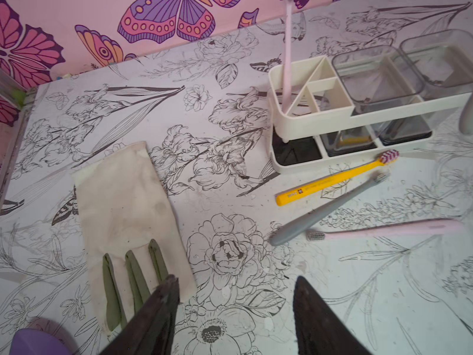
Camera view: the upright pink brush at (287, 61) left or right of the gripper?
right
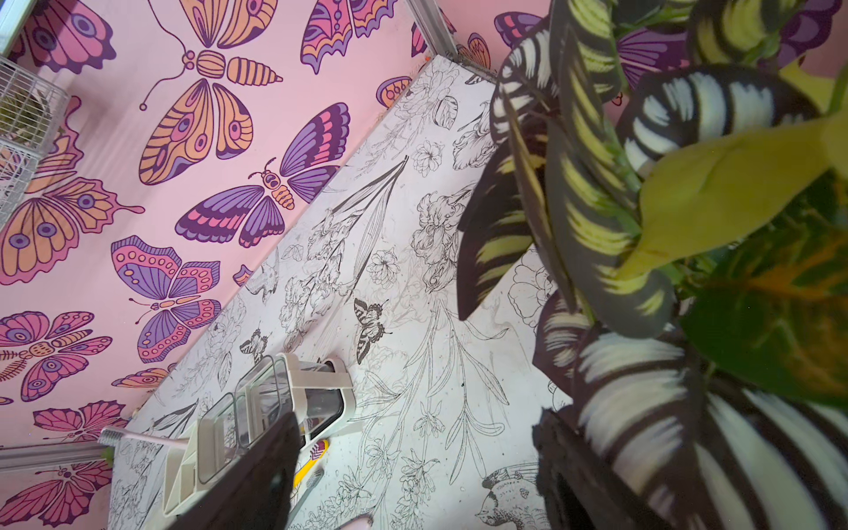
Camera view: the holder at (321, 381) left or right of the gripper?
left
